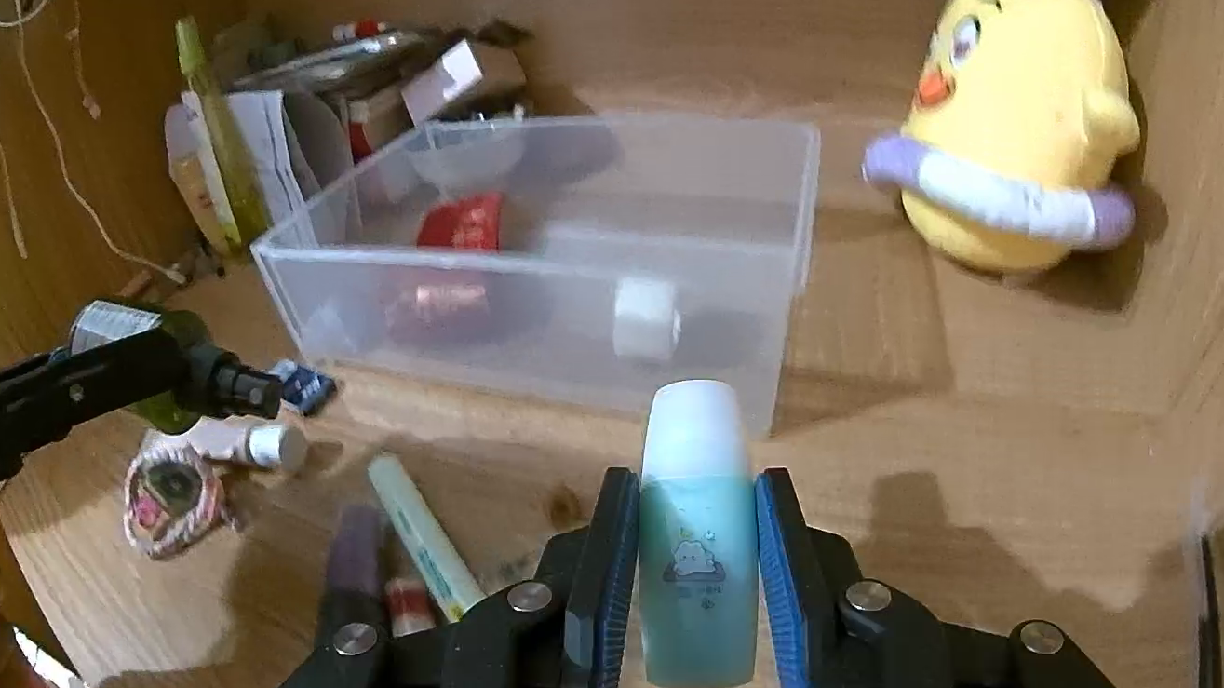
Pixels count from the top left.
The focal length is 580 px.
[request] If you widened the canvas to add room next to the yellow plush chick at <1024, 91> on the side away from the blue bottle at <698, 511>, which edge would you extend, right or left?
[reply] right
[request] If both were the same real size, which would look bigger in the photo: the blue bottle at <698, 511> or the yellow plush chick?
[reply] the blue bottle
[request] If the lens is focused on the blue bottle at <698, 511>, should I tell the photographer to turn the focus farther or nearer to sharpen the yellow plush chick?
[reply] farther
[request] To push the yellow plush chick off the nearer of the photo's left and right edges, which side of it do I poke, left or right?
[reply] left
